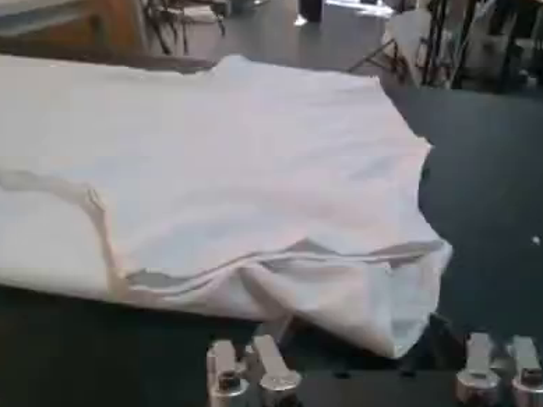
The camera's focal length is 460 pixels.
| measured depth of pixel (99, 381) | 8.4 inches. |
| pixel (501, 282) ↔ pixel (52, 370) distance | 9.4 inches. |
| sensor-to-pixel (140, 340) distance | 9.2 inches. |
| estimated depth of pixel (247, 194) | 13.2 inches. |
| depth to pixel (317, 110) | 19.2 inches. |
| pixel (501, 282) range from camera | 10.2 inches. |
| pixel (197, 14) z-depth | 196.2 inches. |
